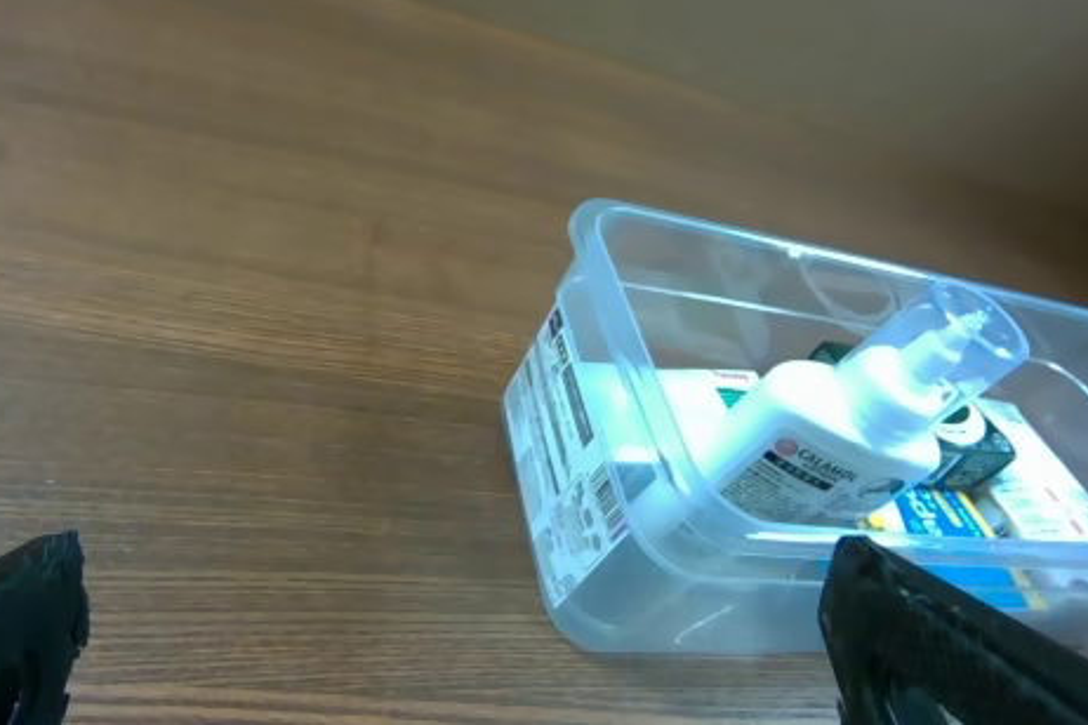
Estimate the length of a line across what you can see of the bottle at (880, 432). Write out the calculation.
Actual size ≈ 4.4 cm
Edge pixels: (843, 361), (908, 486)
Apparent size = √((908 − 843)² + (486 − 361)²) = 141 px
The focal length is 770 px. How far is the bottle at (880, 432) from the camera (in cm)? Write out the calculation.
Distance = focal length × actual size ÷ apparent size = 770 × 4.4 ÷ 141 = 24.0 cm
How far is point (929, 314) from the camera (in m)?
0.221
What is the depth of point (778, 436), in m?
0.230
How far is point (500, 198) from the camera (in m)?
0.437
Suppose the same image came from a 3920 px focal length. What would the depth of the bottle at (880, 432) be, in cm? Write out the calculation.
Distance = focal length × actual size ÷ apparent size = 3920 × 4.4 ÷ 141 = 122.3 cm
